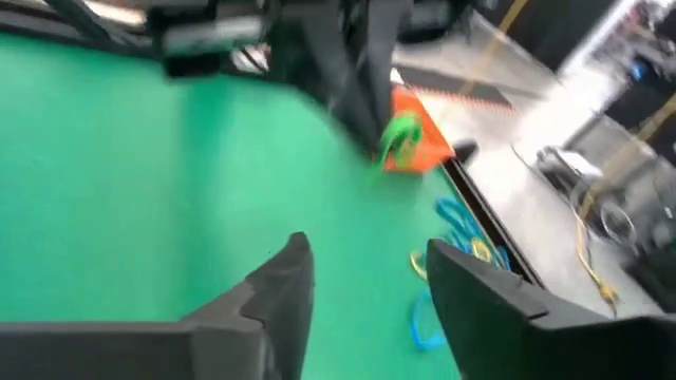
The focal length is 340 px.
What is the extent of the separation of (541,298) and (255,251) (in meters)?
0.291

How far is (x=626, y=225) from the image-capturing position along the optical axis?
235.3 centimetres

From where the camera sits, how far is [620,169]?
2.651 metres

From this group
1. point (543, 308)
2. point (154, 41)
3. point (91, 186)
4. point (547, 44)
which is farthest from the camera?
point (547, 44)

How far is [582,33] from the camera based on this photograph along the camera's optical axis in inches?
172.39

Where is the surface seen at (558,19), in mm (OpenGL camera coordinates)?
(2802, 2226, -4436)

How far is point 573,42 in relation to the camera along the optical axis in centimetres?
447.3

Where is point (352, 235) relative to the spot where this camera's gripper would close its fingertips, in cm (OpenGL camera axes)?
(0.0, -3.3, -27.9)

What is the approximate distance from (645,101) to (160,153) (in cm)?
343.8

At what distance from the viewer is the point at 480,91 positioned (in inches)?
136.27

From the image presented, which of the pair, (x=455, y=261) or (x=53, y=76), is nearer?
(x=455, y=261)

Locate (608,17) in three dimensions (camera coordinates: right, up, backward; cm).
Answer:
(327.7, 213.3, -419.9)

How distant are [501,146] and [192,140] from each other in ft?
9.164

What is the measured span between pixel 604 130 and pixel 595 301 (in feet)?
6.573

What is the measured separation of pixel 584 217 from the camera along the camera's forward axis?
2.401m

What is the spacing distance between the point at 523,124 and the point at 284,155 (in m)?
3.357

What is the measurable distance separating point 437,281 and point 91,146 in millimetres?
380

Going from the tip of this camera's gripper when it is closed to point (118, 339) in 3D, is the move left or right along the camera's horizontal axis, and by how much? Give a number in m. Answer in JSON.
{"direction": "left", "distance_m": 0.033}

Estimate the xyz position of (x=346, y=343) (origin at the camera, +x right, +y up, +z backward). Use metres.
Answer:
(0.003, -0.134, -0.299)

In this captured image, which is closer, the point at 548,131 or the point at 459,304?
the point at 459,304

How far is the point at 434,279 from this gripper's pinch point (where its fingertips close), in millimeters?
20

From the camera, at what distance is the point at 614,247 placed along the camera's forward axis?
2281mm

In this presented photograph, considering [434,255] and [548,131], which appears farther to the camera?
[548,131]

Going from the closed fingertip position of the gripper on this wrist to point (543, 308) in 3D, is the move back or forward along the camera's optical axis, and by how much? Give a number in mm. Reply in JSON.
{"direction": "back", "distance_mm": 46}

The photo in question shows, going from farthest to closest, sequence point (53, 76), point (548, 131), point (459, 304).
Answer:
1. point (548, 131)
2. point (53, 76)
3. point (459, 304)

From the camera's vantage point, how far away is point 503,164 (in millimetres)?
2565

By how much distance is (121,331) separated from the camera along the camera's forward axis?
34 mm
